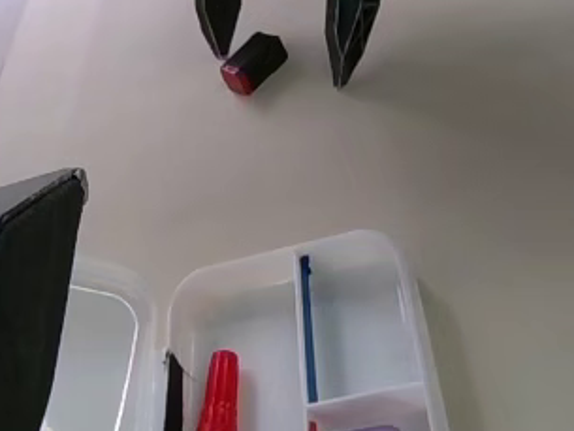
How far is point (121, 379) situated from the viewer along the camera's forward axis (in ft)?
0.857

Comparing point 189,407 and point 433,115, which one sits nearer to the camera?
point 189,407

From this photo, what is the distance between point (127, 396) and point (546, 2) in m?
0.245

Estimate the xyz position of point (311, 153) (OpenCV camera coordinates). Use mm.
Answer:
(10, -27, 320)

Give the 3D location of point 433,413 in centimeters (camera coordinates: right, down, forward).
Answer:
(4.3, 5.8, 22.6)

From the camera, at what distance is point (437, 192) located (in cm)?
28.4

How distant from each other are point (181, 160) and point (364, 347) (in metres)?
0.137

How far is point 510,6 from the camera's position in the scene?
1.111 feet

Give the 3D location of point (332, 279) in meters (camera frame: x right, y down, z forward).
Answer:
(0.016, 0.023, 0.274)

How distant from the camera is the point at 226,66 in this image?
354 mm

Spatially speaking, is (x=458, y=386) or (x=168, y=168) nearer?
(x=458, y=386)

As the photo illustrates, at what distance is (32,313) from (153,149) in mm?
282

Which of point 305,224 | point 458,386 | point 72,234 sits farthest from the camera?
point 305,224

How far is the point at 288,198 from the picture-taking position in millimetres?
308

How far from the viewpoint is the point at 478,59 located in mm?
323

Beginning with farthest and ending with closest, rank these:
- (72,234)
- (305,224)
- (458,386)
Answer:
(305,224) > (458,386) > (72,234)

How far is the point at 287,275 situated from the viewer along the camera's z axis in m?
0.281

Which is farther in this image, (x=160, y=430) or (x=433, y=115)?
(x=433, y=115)

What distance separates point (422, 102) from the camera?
0.317 meters

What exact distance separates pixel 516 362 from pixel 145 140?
0.208 meters

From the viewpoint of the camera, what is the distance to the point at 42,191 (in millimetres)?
87

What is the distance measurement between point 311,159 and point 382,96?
4.3 cm
